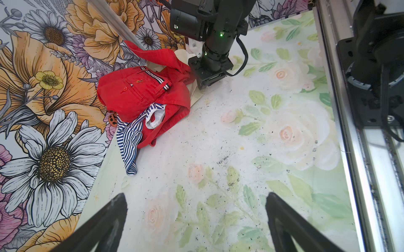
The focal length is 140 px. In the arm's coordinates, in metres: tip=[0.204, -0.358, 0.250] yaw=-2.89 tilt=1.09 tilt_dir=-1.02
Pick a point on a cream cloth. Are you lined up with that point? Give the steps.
Cream cloth: at (196, 95)
Where the gripper would land if it went straight down: (254, 209)
Offset right in the picture ≈ -0.117 m
Offset up in the picture ≈ 0.301 m
Picture right, in the arm's axes = (cos(yaw), sin(yaw)) = (cos(-2.89), sin(-2.89)) = (-0.969, -0.249)
Picture up, in the arm's axes = (-sin(yaw), cos(yaw)) = (0.249, -0.969)
Move = offset right * picture right + offset up * picture up = -0.117 * (-0.969, -0.249) + 0.301 * (0.249, -0.969) = (0.188, -0.263) m
Target = tip + move = (0.204, -0.358) + (0.188, -0.263) = (0.392, -0.621) m
Distance to move = sqrt(0.188^2 + (-0.263)^2) = 0.323 m
Lined up (within 0.02 m)? 0.323 >= 0.02, so no
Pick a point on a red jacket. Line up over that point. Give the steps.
Red jacket: at (140, 93)
Where the gripper would land if it went straight down: (254, 209)
Offset right in the picture ≈ -0.253 m
Offset up in the picture ≈ 0.286 m
Picture right, in the arm's axes = (cos(yaw), sin(yaw)) = (cos(-2.89), sin(-2.89)) = (-0.969, -0.249)
Picture up, in the arm's axes = (-sin(yaw), cos(yaw)) = (0.249, -0.969)
Move = offset right * picture right + offset up * picture up = -0.253 * (-0.969, -0.249) + 0.286 * (0.249, -0.969) = (0.316, -0.214) m
Target = tip + move = (0.204, -0.358) + (0.316, -0.214) = (0.520, -0.572) m
Distance to move = sqrt(0.316^2 + (-0.214)^2) = 0.382 m
Lined up before the move (within 0.02 m)? 0.382 >= 0.02, so no
